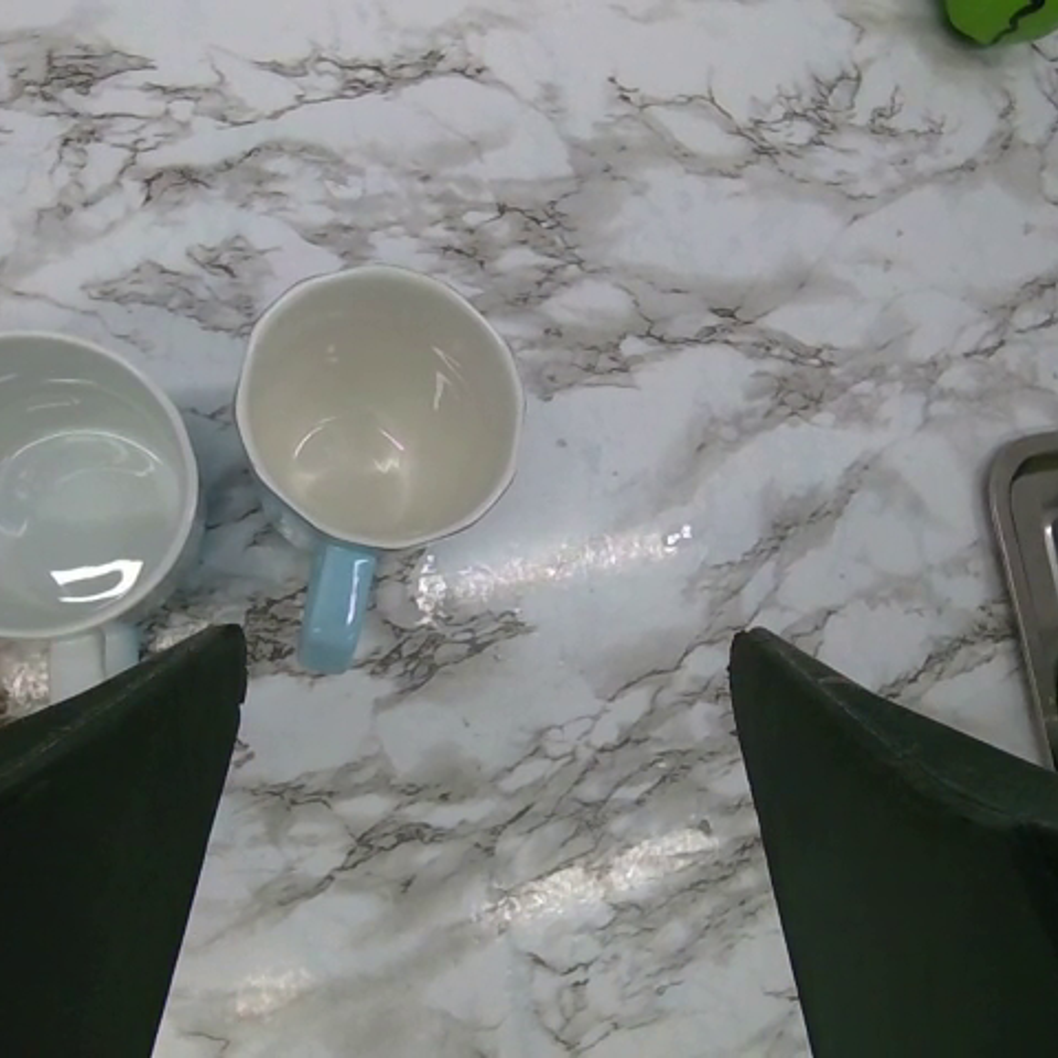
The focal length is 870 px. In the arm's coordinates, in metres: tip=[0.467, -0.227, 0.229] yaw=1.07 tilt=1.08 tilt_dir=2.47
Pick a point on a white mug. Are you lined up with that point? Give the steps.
White mug: pixel (18, 486)
Spot straight below the gripper: (349, 673)
Offset right in the picture ≈ -0.123 m
Offset up in the picture ≈ 0.067 m
Picture right, in the arm's axes = (cos(yaw), sin(yaw)) = (cos(1.07), sin(1.07)) = (0.480, 0.877)
Picture up, in the arm's axes = (-sin(yaw), cos(yaw)) = (-0.877, 0.480)
Move = offset right × picture right + offset up × picture up = -0.123 × (0.480, 0.877) + 0.067 × (-0.877, 0.480) = (-0.118, -0.076) m
New position = tip + move = (0.467, -0.227) + (-0.118, -0.076) = (0.349, -0.303) m
Distance to move = √((-0.118)² + (-0.076)²) = 0.140 m
Lined up (within 0.02 m)? 0.140 ≥ 0.02, so no
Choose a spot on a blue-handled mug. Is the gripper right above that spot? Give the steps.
Blue-handled mug: pixel (382, 408)
Spot straight below the gripper: (349, 673)
Offset right in the picture ≈ 0.003 m
Offset up in the picture ≈ 0.093 m
Picture right, in the arm's axes = (cos(yaw), sin(yaw)) = (cos(1.07), sin(1.07)) = (0.480, 0.877)
Picture up, in the arm's axes = (-sin(yaw), cos(yaw)) = (-0.877, 0.480)
Move = offset right × picture right + offset up × picture up = 0.003 × (0.480, 0.877) + 0.093 × (-0.877, 0.480) = (-0.080, 0.047) m
New position = tip + move = (0.467, -0.227) + (-0.080, 0.047) = (0.387, -0.180) m
Distance to move = √((-0.080)² + 0.047²) = 0.093 m
Lined up (within 0.02 m)? 0.093 ≥ 0.02, so no
